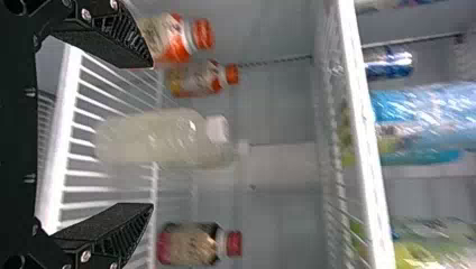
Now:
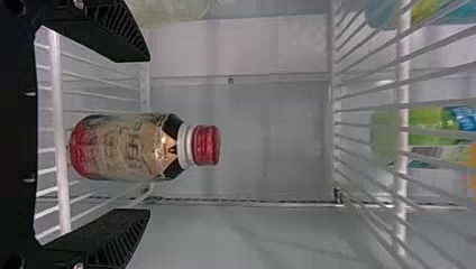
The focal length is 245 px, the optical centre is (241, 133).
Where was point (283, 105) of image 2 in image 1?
[291, 207]
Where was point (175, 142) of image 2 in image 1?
[216, 243]
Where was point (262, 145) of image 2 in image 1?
[277, 237]
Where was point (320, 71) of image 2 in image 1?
[315, 182]
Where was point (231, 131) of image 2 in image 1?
[254, 226]
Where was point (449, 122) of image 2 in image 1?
hidden
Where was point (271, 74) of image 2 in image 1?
[281, 184]
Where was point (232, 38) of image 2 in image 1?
[253, 160]
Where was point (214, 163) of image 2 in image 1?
[239, 256]
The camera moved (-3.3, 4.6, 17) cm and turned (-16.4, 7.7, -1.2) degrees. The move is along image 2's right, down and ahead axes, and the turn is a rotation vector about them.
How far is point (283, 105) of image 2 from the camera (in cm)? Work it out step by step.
In image 1: (291, 207)
Lens distortion: small
Without the rotation = (291, 207) rotated by (16.4, -7.7, 1.2) degrees = (255, 135)
Disparity in y = 135 - 105 = 30 px
Pixels from centre = 135 - 133 = 2 px
Depth = (focal length * move down - pixels from centre * move ahead) / disparity = (245 * 4.6 - 2 * 17) / 30 = (1127 - 34) / 30 = 1093 / 30 = 36.4 cm
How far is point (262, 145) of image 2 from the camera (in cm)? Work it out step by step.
In image 1: (277, 237)
Lens distortion: small
Without the rotation = (277, 237) rotated by (16.4, -7.7, 1.2) degrees = (241, 161)
Disparity in x = 241 - 262 = -21 px
Pixels from centre = 241 - 241 = 0 px
Depth = (focal length * move right - pixels from centre * move ahead) / disparity = (245 * (-3.3) - 0 * 17) / (-21) = (-808.5 - 0) / (-21) = -808.5 / (-21) = 38.5 cm
